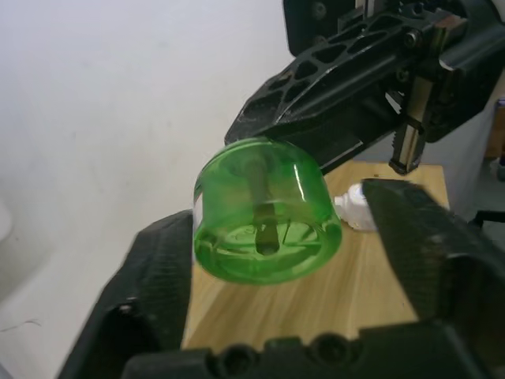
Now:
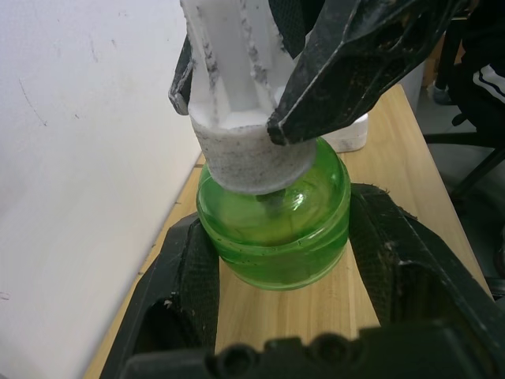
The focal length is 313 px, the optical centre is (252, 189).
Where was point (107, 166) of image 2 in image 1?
[135, 224]
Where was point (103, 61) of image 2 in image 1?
[148, 140]
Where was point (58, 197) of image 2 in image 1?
[87, 248]
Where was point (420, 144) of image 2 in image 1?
hidden
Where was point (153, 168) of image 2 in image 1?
hidden
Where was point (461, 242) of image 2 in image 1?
hidden
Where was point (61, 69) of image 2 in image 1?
[111, 146]
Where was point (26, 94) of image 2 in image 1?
[80, 166]
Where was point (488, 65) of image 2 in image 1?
out of view
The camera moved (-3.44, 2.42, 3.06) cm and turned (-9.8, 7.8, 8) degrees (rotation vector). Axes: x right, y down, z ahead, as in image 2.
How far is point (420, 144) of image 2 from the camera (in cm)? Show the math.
Same point in image 1: hidden, so can't triangulate
Depth by eye ≈ 36.1 cm
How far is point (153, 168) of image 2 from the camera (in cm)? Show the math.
Same point in image 1: hidden, so can't triangulate
Depth by eye ≈ 35.8 cm
